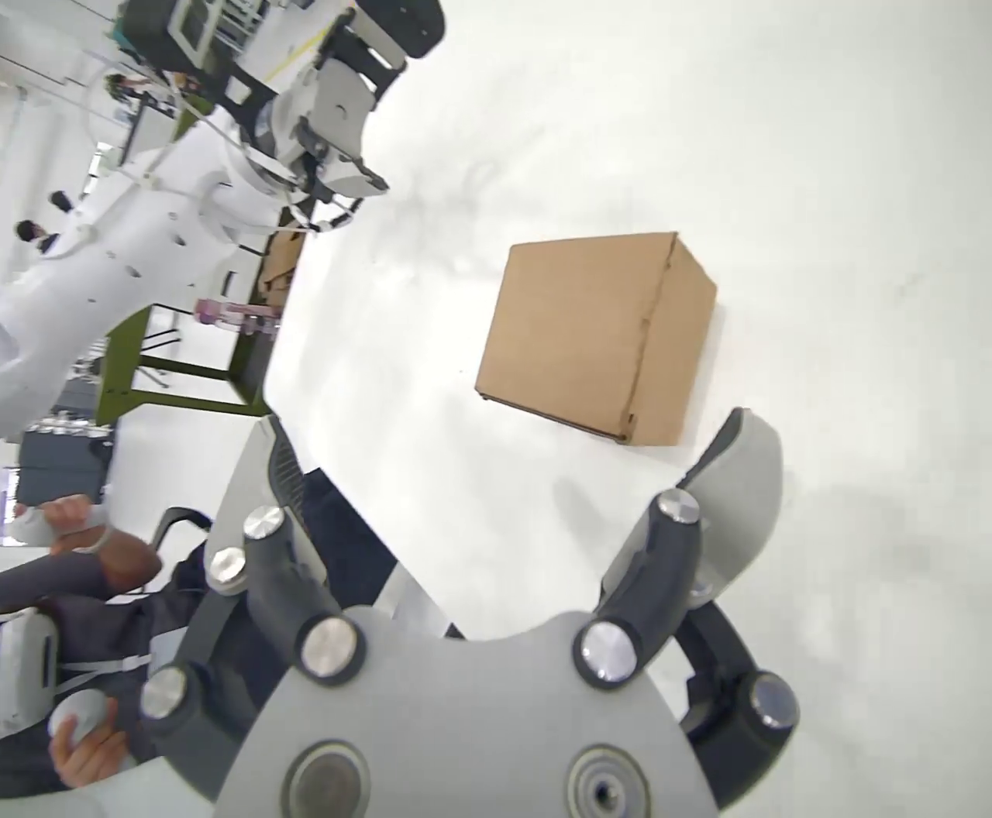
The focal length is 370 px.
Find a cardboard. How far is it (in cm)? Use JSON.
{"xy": [597, 333], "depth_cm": 15.1}
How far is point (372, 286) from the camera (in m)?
0.43
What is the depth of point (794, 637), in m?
0.15
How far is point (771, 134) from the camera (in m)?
0.18
